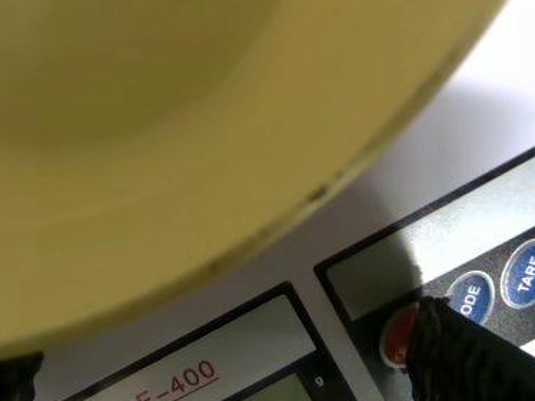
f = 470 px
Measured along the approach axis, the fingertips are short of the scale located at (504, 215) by 1.2 centimeters.
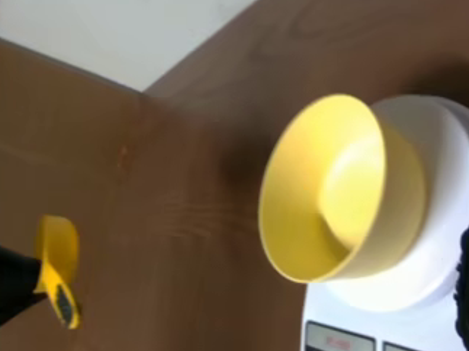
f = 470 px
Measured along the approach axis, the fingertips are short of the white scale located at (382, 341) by 13.3 centimeters.
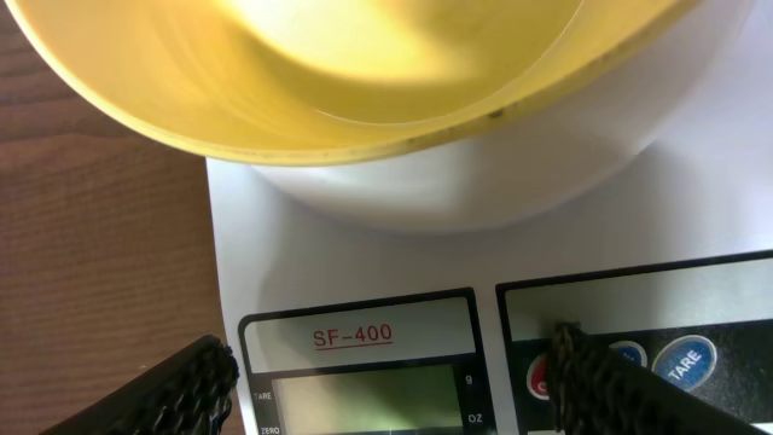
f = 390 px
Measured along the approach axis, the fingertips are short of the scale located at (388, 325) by 1.1 centimeters.
